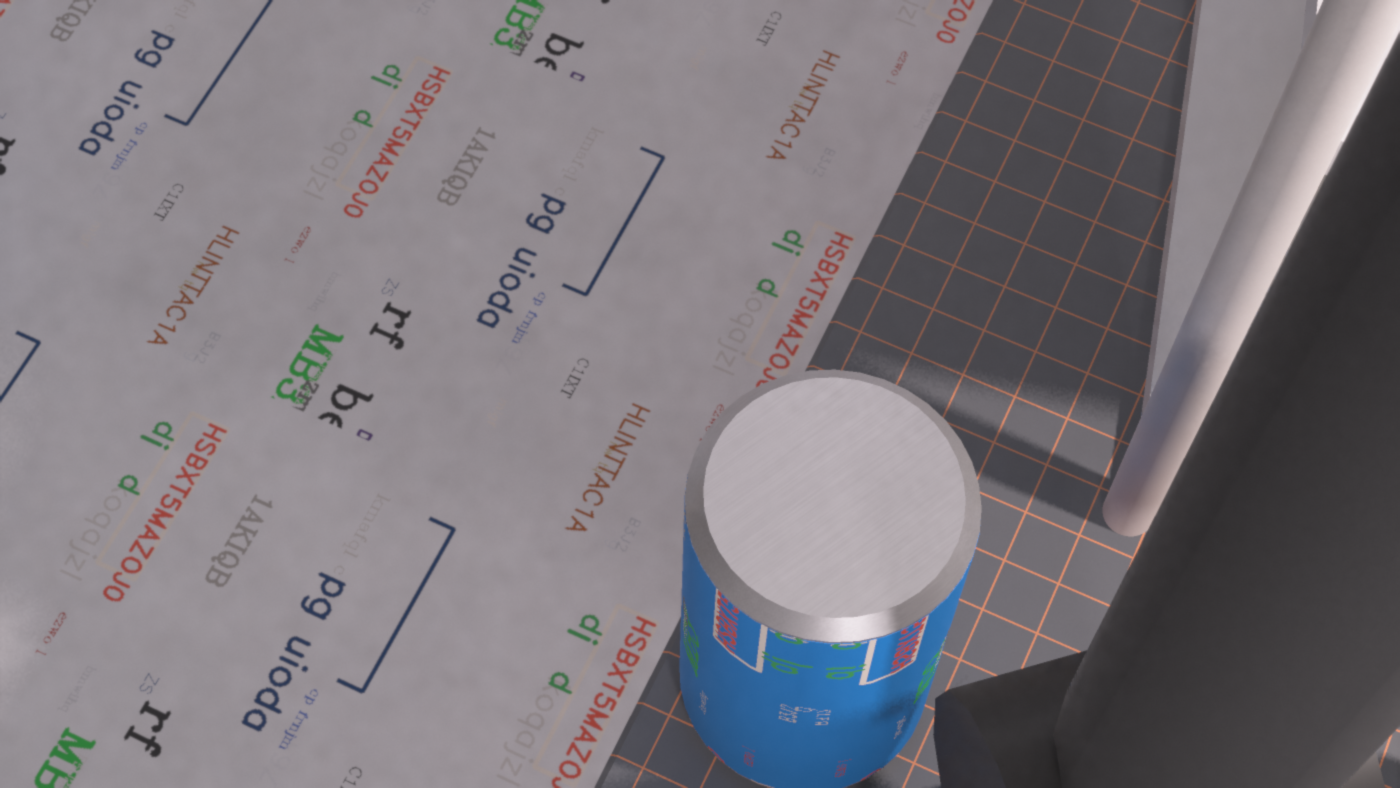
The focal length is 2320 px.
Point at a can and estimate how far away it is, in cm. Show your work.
Pixel: (821, 575)
Edges: (682, 575), (964, 583)
Size in the image = sqrt((964 - 682)**2 + (583 - 575)**2) = 282 px
Real size ~ 6.5 cm
Distance = focal length * real size / size in the image = 2320 * 6.5 / 282 = 53.5 cm
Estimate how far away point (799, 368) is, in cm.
143.0
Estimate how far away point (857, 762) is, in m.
0.59
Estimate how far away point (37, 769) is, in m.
1.31
